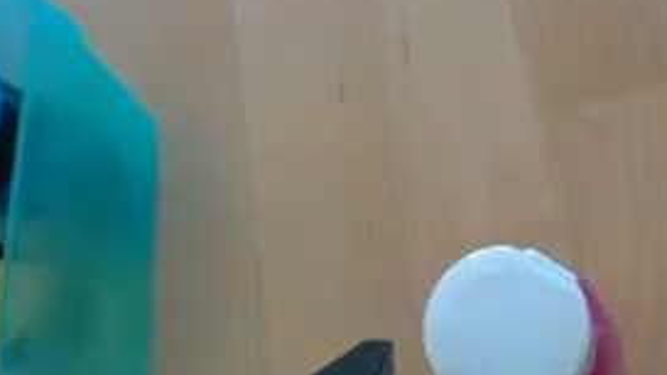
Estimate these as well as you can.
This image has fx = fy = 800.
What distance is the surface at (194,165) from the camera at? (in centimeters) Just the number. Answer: 27.6
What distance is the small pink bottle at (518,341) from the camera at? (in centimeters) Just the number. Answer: 12.0
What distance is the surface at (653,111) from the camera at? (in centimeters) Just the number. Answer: 22.3
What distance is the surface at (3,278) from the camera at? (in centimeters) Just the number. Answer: 20.2
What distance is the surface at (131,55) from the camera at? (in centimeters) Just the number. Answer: 30.1
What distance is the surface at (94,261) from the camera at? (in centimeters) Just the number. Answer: 23.8
